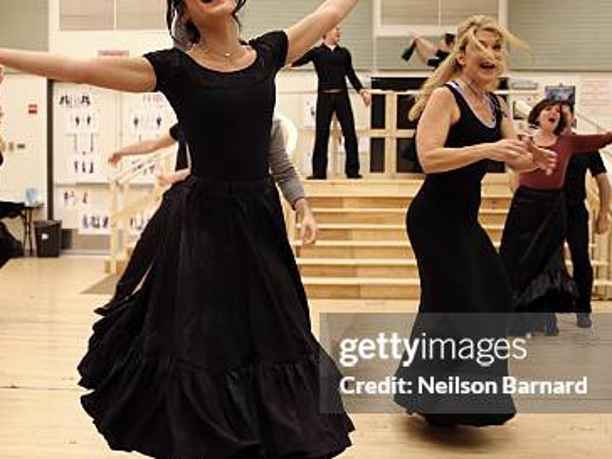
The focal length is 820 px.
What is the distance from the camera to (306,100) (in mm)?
10930

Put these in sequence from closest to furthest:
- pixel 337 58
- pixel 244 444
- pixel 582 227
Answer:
pixel 244 444 < pixel 582 227 < pixel 337 58

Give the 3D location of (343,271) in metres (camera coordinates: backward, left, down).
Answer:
(-7.45, -0.33, 0.38)

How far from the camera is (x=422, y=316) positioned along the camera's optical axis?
321 centimetres

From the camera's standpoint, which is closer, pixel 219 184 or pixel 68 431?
pixel 219 184

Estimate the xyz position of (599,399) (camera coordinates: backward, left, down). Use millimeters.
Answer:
(-3973, -1360, 794)

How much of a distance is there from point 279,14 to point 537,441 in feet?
27.5

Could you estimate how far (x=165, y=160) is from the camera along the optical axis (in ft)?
29.9

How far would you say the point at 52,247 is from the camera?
10.7 meters

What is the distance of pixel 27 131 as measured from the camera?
1092 cm

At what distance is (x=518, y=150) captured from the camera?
2.76 meters

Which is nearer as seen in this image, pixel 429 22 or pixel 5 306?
pixel 5 306

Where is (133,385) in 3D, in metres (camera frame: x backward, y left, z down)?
(-2.01, 0.43, 0.39)

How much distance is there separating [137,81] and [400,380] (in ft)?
5.97

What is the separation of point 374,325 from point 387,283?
154cm

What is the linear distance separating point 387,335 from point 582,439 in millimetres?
1816

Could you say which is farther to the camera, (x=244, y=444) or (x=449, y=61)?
(x=449, y=61)

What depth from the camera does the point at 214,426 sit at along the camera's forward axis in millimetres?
1902

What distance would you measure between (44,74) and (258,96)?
0.53m

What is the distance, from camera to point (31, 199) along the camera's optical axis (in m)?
10.8

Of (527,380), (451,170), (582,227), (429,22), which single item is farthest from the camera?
(429,22)

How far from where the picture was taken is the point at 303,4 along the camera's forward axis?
1078 centimetres

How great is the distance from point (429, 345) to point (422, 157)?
726mm
